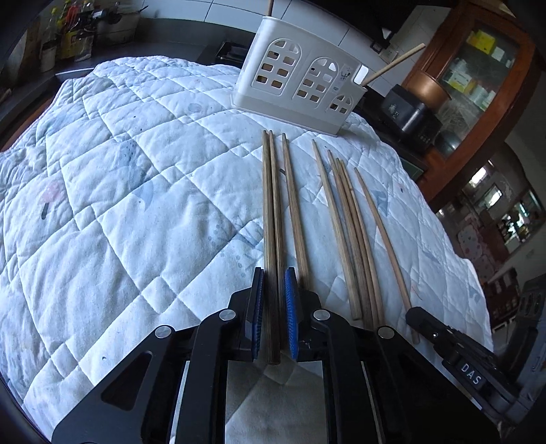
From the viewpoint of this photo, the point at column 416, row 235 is 262 millimetres away.
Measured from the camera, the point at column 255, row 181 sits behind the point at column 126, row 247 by 80 millimetres.
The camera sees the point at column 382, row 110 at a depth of 860 millimetres.
